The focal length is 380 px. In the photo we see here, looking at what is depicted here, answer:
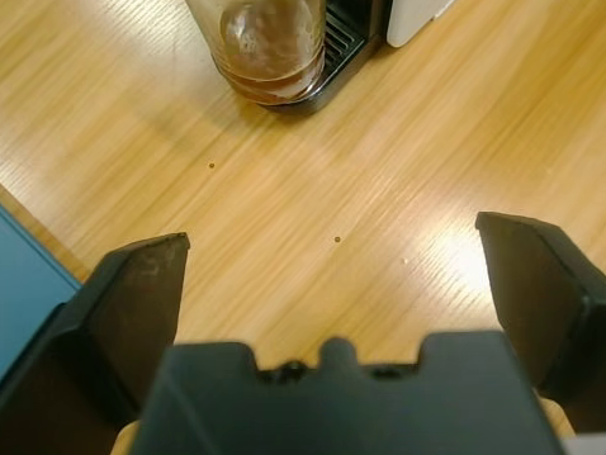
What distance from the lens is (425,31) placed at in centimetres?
27.7

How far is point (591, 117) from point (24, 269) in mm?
386

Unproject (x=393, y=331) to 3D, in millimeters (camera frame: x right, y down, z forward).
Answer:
(55, 63, 222)

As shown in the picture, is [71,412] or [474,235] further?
[474,235]

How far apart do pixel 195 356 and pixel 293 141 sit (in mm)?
218

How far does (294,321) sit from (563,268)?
0.169m

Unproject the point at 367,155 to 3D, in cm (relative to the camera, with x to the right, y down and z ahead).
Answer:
(4.3, -4.8, 25.4)

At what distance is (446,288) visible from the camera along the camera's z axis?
227 millimetres

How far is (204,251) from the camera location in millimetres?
242

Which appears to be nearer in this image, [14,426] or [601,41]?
[14,426]

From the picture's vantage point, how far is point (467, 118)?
0.257m

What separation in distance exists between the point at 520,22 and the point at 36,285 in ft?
1.226

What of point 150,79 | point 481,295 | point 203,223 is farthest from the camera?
point 150,79

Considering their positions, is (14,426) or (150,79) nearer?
(14,426)

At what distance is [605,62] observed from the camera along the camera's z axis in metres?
0.262

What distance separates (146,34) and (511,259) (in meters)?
0.292

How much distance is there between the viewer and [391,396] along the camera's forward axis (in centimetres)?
4.7

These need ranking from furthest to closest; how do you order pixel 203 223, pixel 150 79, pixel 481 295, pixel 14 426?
pixel 150 79
pixel 203 223
pixel 481 295
pixel 14 426

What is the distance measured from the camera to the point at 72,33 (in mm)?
292

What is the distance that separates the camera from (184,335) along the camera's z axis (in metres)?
0.231

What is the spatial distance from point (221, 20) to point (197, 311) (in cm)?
15.6

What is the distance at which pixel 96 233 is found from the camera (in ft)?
0.821

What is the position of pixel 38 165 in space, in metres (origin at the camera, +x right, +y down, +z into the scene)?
(-0.176, -0.041, 0.265)
